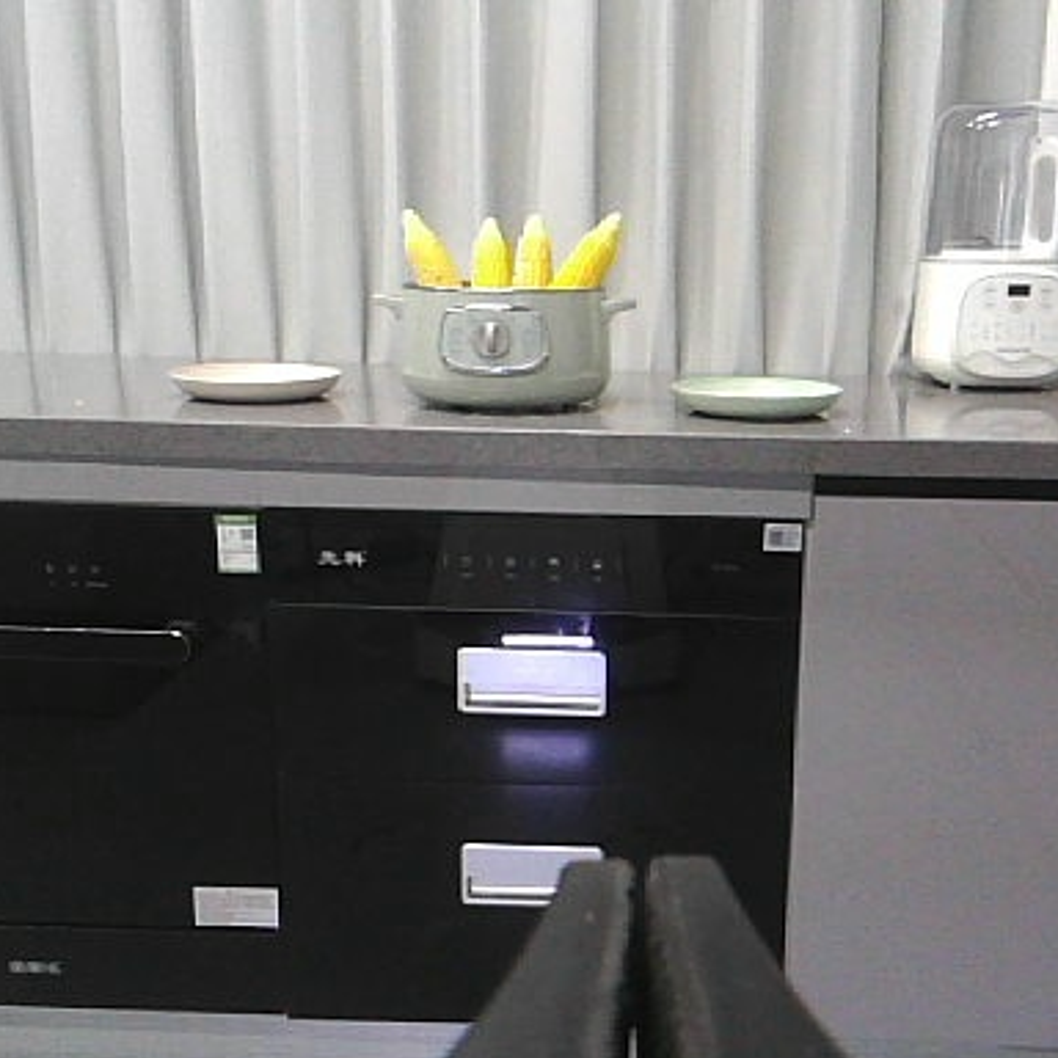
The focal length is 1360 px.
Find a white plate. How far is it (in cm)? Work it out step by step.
Pixel: (232, 384)
Edge pixels: (174, 381), (334, 381)
Size in pixels = 334 - 174 = 160 px
Actual size ~ 17.8 cm
Distance = focal length * actual size / size in pixels = 1360 * 17.8 / 160 = 151.3 cm
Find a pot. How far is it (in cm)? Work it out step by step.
Pixel: (483, 345)
Edge pixels: (500, 409), (504, 291)
Size in pixels = sqrt((504 - 500)**2 + (409 - 291)**2) = 118 px
Actual size ~ 12.6 cm
Distance = focal length * actual size / size in pixels = 1360 * 12.6 / 118 = 145.2 cm
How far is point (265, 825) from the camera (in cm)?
156.5
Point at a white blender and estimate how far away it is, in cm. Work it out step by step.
Pixel: (996, 282)
Edge pixels: (990, 383), (1004, 105)
Size in pixels = sqrt((1004 - 990)**2 + (383 - 105)**2) = 278 px
Actual size ~ 35.4 cm
Distance = focal length * actual size / size in pixels = 1360 * 35.4 / 278 = 173.2 cm
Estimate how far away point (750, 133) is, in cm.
188.4
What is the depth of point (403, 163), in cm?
193.0
